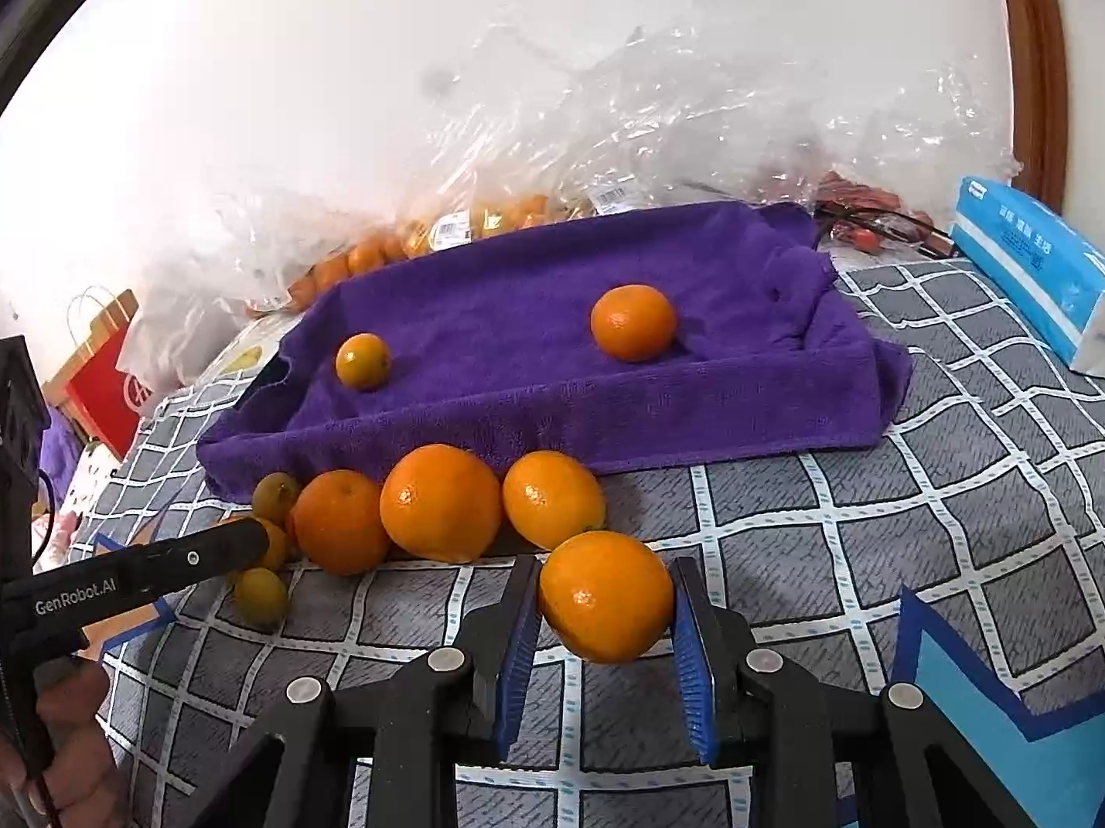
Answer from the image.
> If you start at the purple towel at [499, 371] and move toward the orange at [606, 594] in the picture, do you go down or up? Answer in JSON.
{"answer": "down"}
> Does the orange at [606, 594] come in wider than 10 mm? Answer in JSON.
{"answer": true}
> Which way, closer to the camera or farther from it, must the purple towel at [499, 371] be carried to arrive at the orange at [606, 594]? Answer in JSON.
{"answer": "closer"}
